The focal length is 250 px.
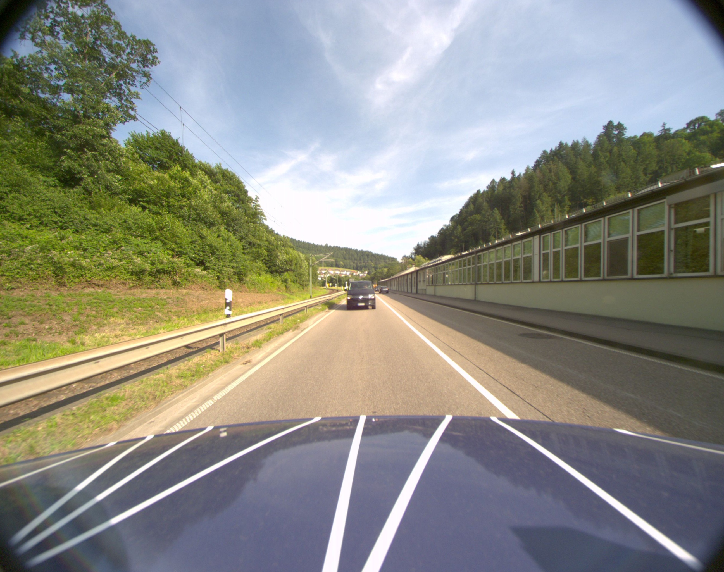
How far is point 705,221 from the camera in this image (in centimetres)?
658

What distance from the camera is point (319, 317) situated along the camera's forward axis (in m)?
13.8

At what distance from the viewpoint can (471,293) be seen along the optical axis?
2164cm

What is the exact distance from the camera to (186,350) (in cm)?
434

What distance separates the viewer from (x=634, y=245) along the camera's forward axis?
8.40 meters

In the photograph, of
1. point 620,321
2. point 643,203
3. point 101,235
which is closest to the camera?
point 643,203

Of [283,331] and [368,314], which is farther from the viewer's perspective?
[368,314]

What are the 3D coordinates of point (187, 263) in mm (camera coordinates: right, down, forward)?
(-14488, -2057, 20924)

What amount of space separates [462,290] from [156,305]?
22.9 meters

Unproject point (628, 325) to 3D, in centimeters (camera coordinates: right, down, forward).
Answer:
(878, 122, 843)

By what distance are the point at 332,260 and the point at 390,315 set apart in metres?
32.2

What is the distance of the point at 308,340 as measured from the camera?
8075mm

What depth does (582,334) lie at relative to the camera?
727 centimetres

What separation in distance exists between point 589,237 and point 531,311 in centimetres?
416

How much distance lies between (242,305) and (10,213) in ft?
47.3

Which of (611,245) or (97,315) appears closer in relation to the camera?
(611,245)

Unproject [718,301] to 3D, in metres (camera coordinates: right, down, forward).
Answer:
(9.02, 0.31, 6.45)

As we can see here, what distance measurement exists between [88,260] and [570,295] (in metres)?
24.7

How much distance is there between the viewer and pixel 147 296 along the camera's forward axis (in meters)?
15.3

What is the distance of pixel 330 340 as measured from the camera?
7859 millimetres

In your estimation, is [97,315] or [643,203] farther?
[97,315]

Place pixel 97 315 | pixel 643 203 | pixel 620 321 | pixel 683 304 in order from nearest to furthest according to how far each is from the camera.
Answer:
pixel 683 304 < pixel 643 203 < pixel 620 321 < pixel 97 315

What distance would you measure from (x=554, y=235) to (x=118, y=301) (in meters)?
21.7
